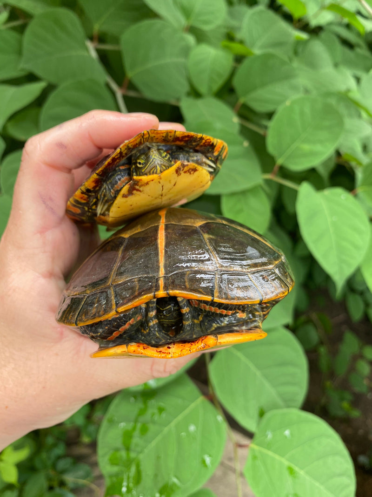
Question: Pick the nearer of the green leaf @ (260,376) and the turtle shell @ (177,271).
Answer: turtle shell

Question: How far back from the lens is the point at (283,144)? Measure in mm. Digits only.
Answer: 282

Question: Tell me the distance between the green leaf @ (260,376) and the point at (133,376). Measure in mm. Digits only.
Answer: 92

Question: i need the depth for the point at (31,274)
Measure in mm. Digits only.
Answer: 234

